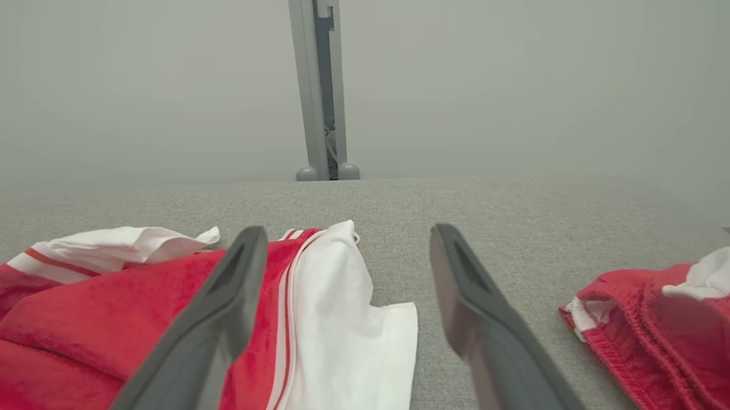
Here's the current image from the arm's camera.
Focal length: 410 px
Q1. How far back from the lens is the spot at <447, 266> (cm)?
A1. 9.1

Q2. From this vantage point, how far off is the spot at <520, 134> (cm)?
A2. 71.8

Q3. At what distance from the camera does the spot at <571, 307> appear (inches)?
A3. 9.5

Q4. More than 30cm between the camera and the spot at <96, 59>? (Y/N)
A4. Y

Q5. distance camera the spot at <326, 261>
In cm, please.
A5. 21.7

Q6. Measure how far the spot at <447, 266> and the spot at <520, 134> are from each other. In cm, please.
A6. 68.8

